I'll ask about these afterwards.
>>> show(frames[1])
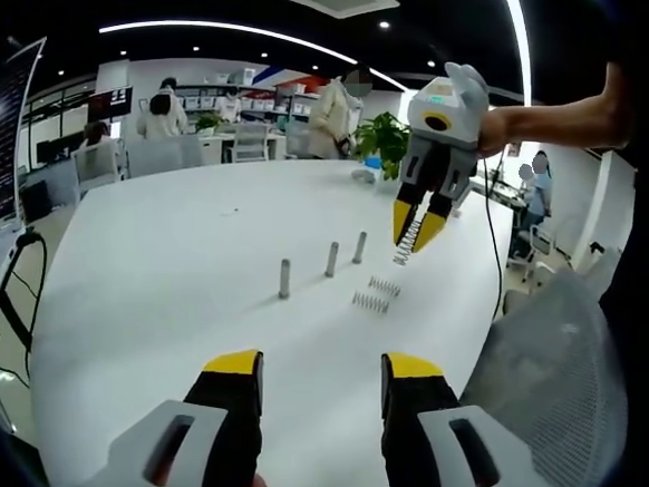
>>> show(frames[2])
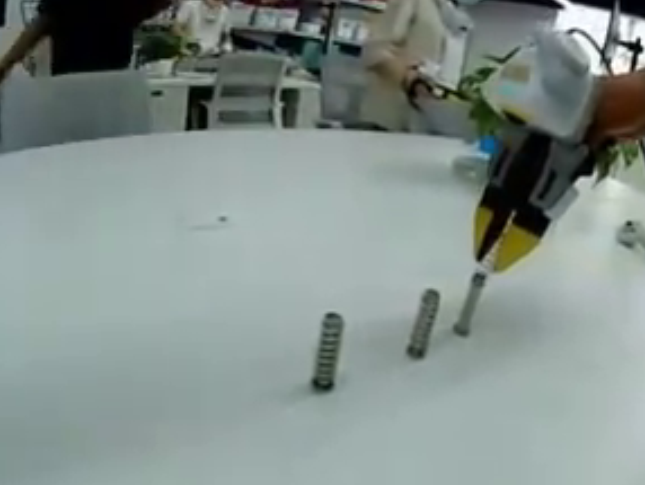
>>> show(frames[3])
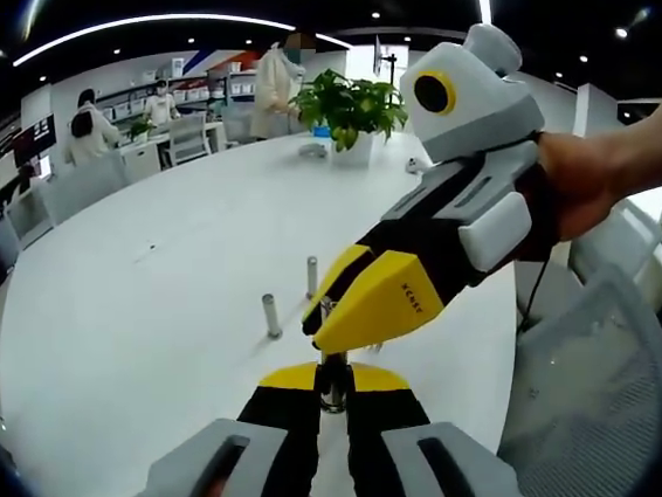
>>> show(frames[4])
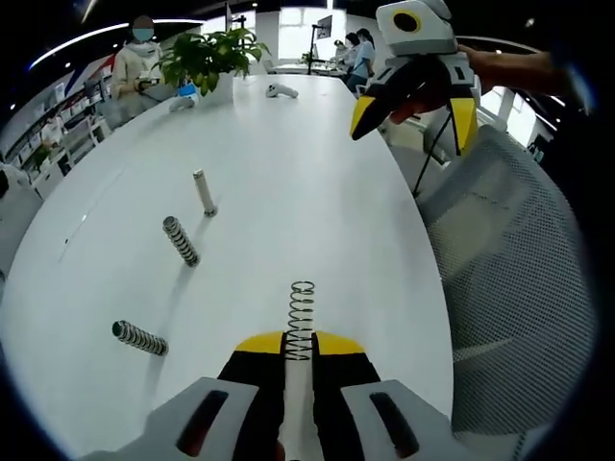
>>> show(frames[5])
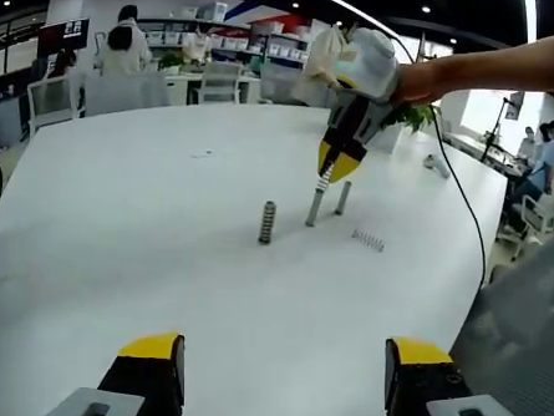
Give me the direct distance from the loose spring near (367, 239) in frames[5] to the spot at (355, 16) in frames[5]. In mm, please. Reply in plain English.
In the real scene, the loose spring near (367, 239) in frames[5] and the spot at (355, 16) in frames[5] are separated by 6656 millimeters, point to point.
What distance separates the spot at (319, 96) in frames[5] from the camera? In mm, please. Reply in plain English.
The distance between the lens and the spot at (319, 96) in frames[5] is 1607 millimeters.
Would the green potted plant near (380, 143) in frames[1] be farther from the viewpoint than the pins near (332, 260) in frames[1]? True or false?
true
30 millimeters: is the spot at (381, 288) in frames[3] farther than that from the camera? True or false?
true
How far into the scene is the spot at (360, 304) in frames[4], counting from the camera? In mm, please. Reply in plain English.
The depth of the spot at (360, 304) in frames[4] is 166 millimeters.
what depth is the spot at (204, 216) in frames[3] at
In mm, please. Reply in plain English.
The spot at (204, 216) in frames[3] lies at roughly 486 millimeters from the camera.
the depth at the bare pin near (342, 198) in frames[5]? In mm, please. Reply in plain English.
The bare pin near (342, 198) in frames[5] appears at a camera distance of 428 millimeters.
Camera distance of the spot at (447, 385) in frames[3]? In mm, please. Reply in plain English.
Along the camera's viewing axis, the spot at (447, 385) in frames[3] is 203 millimeters out.
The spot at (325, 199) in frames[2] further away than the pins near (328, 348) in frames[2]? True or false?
true
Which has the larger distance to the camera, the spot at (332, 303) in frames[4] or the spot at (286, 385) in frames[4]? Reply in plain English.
From the camera's viewpoint, the farther of the spot at (332, 303) in frames[4] and the spot at (286, 385) in frames[4] is the spot at (332, 303) in frames[4].
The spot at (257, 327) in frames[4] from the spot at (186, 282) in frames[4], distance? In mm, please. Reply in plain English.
Straight-line distance, the spot at (257, 327) in frames[4] to the spot at (186, 282) in frames[4]: 81 millimeters.
